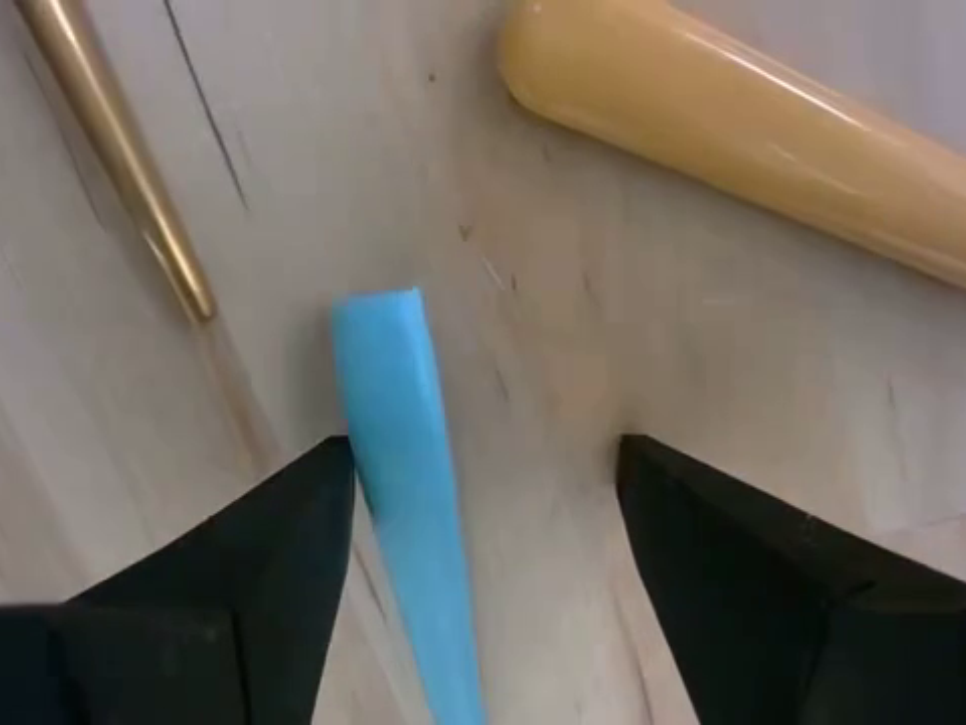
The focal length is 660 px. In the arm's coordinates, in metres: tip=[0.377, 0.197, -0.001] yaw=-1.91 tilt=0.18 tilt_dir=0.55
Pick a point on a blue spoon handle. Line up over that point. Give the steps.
Blue spoon handle: at (401, 454)
Where the gripper would land: (504, 465)
Offset right in the picture ~ -0.015 m
Offset up in the picture ~ 0.006 m
Picture right, in the arm's axes = (cos(yaw), sin(yaw)) = (cos(-1.91), sin(-1.91)) = (-0.333, -0.943)
Picture up, in the arm's axes = (-sin(yaw), cos(yaw)) = (0.943, -0.333)
Move = offset right * picture right + offset up * picture up = -0.015 * (-0.333, -0.943) + 0.006 * (0.943, -0.333) = (0.011, 0.012) m
Goal = tip + move = (0.377, 0.197) + (0.011, 0.012) = (0.388, 0.209) m
Length of the move = sqrt(0.011**2 + 0.012**2) = 0.016 m
Lined up before moving (within 0.02 m)? 0.016 < 0.02, so yes
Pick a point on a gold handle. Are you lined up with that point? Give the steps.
Gold handle: at (113, 164)
Where the gripper would land: (504, 465)
Offset right in the picture ~ -0.057 m
Offset up in the picture ~ 0.048 m
Picture right, in the arm's axes = (cos(yaw), sin(yaw)) = (cos(-1.91), sin(-1.91)) = (-0.333, -0.943)
Picture up, in the arm's axes = (-sin(yaw), cos(yaw)) = (0.943, -0.333)
Move = offset right * picture right + offset up * picture up = -0.057 * (-0.333, -0.943) + 0.048 * (0.943, -0.333) = (0.064, 0.038) m
Goal = tip + move = (0.377, 0.197) + (0.064, 0.038) = (0.441, 0.235) m
Length of the move = sqrt(0.064**2 + 0.038**2) = 0.074 m
Lined up (within 0.02 m)? 0.074 >= 0.02, so no
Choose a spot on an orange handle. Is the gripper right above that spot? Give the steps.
Orange handle: at (808, 139)
Where the gripper would land: (504, 465)
Offset right in the picture ~ 0.038 m
Offset up in the picture ~ 0.051 m
Picture right, in the arm's axes = (cos(yaw), sin(yaw)) = (cos(-1.91), sin(-1.91)) = (-0.333, -0.943)
Picture up, in the arm's axes = (-sin(yaw), cos(yaw)) = (0.943, -0.333)
Move = offset right * picture right + offset up * picture up = 0.038 * (-0.333, -0.943) + 0.051 * (0.943, -0.333) = (0.035, -0.053) m
Goal = tip + move = (0.377, 0.197) + (0.035, -0.053) = (0.412, 0.144) m
Length of the move = sqrt(0.035**2 + (-0.053)**2) = 0.064 m
Lined up (within 0.02 m)? 0.064 >= 0.02, so no
